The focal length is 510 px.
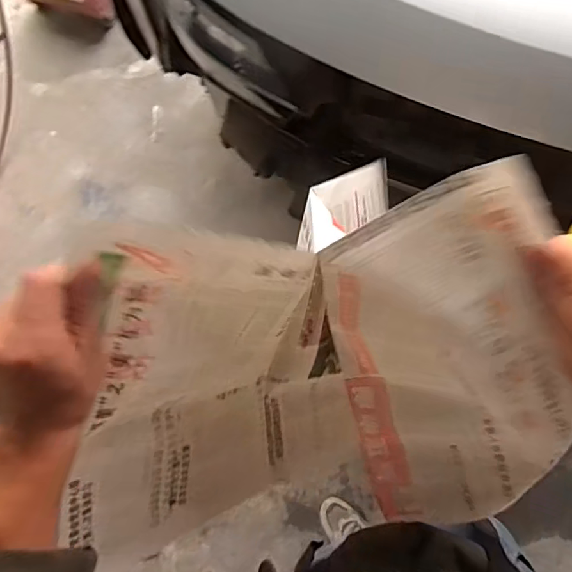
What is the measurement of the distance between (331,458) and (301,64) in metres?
0.533

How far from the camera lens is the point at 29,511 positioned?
1.189 feet

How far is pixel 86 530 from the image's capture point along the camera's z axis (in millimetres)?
488

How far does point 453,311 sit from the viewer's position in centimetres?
36.1

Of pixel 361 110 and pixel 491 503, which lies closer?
pixel 491 503

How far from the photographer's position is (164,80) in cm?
182.0

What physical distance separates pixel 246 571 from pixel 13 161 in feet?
4.751

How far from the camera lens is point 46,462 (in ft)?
1.189

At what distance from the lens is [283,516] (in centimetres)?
137.1

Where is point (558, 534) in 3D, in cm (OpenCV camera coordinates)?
(71.1, 64.5, 124.7)

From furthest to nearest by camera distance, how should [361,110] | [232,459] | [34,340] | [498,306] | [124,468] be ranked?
1. [361,110]
2. [232,459]
3. [124,468]
4. [498,306]
5. [34,340]

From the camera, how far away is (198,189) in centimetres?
172.4

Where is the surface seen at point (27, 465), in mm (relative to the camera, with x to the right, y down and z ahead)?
(-155, 110, 355)

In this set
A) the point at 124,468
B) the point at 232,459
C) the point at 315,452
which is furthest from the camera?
the point at 315,452

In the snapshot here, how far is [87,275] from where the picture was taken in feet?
1.087

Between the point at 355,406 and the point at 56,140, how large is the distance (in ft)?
5.423

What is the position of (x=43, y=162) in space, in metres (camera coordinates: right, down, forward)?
(-0.770, -0.415, 1.807)

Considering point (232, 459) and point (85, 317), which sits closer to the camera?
point (85, 317)

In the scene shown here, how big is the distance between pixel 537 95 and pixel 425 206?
1.932 feet

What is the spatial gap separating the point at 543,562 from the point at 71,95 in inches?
80.64

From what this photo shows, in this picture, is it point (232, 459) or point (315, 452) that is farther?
point (315, 452)

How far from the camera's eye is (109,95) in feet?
6.073

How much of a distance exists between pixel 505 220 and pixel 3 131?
6.180 ft
